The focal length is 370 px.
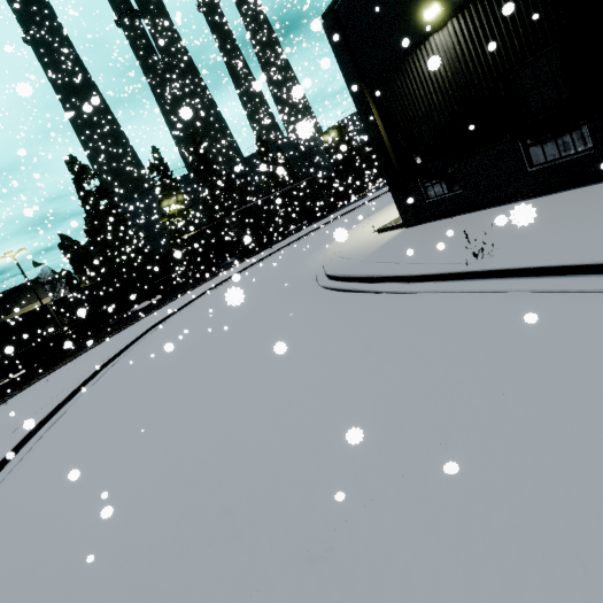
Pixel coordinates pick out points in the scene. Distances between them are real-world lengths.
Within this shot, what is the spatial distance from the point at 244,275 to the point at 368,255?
16.4 m

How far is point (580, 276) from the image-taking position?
18.1ft

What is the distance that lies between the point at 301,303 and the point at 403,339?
5.56m

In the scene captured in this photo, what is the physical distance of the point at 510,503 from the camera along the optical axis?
297cm

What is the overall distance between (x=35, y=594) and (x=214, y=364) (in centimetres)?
565

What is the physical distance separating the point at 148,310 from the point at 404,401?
3021 cm

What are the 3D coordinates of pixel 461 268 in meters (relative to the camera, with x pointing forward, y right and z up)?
(7.32, 3.11, 0.67)

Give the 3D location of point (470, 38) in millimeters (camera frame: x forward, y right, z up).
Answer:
(9161, 4242, 6641)

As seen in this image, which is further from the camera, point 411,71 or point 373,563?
point 411,71

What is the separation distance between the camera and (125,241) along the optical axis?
44439mm

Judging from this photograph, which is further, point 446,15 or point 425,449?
point 446,15

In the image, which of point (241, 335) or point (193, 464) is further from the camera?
point (241, 335)

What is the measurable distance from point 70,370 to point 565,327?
2134 cm

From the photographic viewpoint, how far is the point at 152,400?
9164mm

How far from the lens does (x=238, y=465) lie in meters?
4.97

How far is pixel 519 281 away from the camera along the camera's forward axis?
6177mm

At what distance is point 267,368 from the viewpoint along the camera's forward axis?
7787 mm

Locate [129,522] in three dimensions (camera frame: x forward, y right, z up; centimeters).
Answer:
(486, -227, -288)

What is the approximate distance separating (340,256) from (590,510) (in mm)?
12260

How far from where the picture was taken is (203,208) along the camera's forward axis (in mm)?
50971

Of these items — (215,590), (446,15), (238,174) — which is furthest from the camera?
(238,174)

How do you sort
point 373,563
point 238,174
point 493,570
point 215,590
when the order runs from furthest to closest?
1. point 238,174
2. point 215,590
3. point 373,563
4. point 493,570

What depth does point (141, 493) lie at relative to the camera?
539 centimetres
